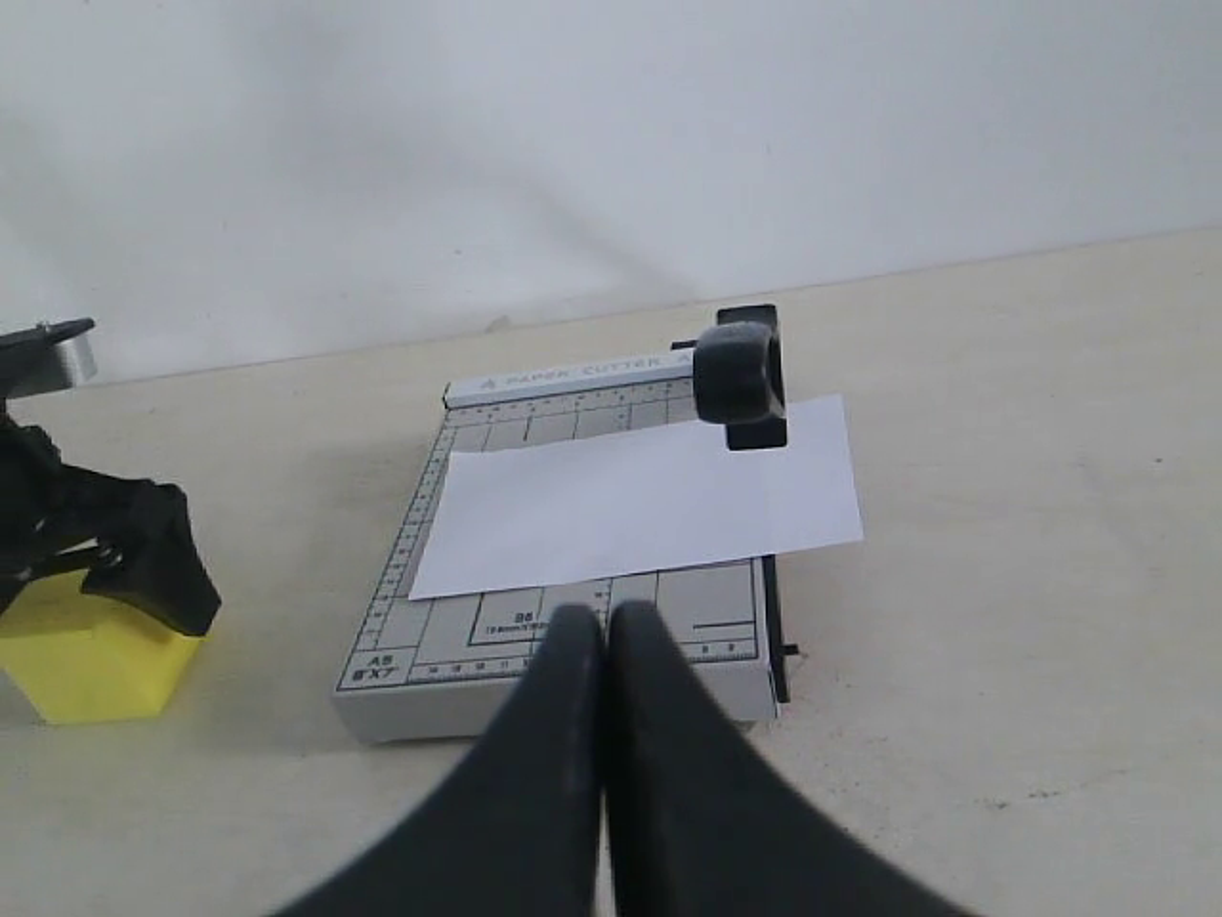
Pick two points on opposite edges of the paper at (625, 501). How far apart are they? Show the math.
Actual size ~ 20.4 cm
Endpoints: (432, 531), (849, 468)
Size in pixels = sqrt((849 - 432)**2 + (531 - 468)**2) = 422 px
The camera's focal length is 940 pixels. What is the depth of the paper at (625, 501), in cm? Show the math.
Distance = focal length * actual size / size in pixels = 940 * 20.4 / 422 = 45.4 cm
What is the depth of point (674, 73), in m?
0.585
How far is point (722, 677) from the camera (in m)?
0.356
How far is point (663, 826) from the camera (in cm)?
7.1
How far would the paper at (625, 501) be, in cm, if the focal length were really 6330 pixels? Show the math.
Distance = focal length * actual size / size in pixels = 6330 * 20.4 / 422 = 306.0 cm
